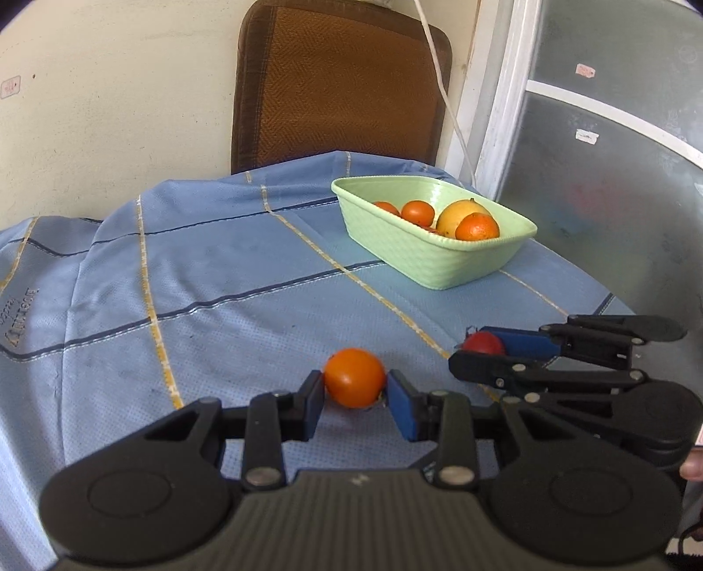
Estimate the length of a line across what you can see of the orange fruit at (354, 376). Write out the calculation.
Physical size ≈ 2.7 cm
Endpoints: (354, 348), (354, 409)
Apparent size = 409 − 348 = 61 px
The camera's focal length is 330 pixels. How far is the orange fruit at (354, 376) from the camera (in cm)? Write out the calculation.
Distance = focal length × physical size ÷ apparent size = 330 × 2.7 ÷ 61 = 14.6 cm
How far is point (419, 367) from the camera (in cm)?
19.0
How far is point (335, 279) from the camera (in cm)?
25.5
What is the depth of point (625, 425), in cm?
8.0
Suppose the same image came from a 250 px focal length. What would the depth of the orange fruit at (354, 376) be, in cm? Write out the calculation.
Distance = focal length × physical size ÷ apparent size = 250 × 2.7 ÷ 61 = 11.1 cm
